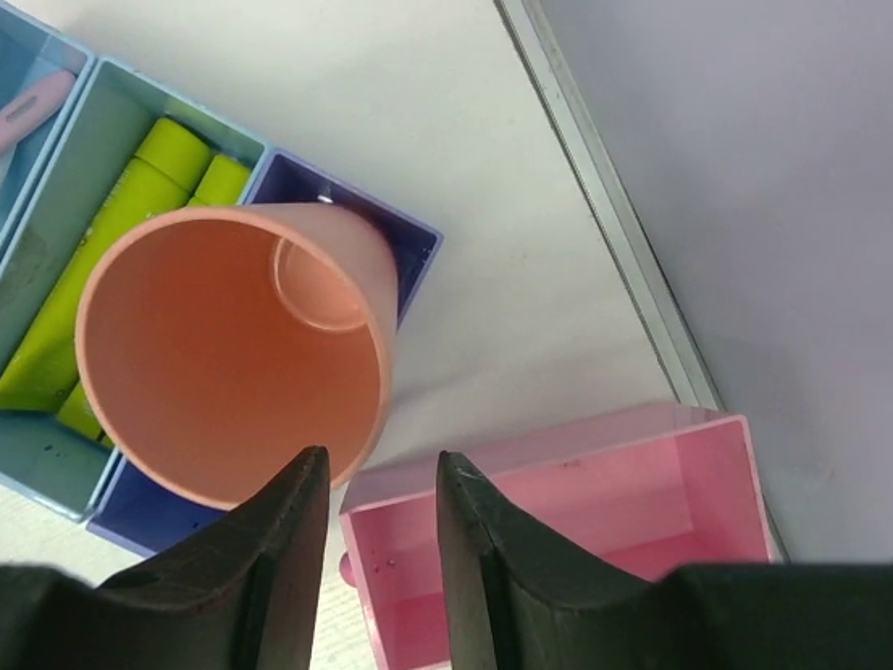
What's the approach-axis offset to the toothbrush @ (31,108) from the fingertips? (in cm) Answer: 19.6
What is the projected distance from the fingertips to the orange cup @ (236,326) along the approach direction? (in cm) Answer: 9.6
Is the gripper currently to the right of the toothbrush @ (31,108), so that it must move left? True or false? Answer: true
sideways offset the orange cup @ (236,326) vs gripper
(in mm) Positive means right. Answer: -58
